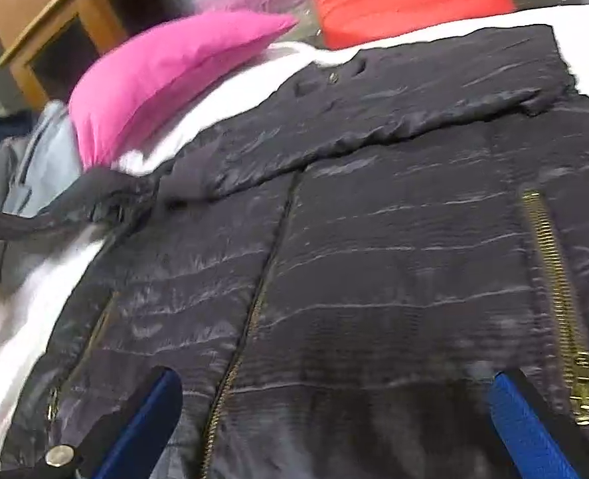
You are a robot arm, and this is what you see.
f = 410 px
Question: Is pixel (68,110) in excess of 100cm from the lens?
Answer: no

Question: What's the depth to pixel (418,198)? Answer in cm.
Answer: Maybe 25.7cm.

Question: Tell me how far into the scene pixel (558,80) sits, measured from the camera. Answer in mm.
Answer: It's about 268mm away.

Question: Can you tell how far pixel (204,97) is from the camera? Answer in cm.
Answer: Its depth is about 63.5cm.

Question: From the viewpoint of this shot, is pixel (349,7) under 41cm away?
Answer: no

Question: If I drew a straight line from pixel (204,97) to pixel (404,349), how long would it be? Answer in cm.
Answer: They're about 57.4cm apart.

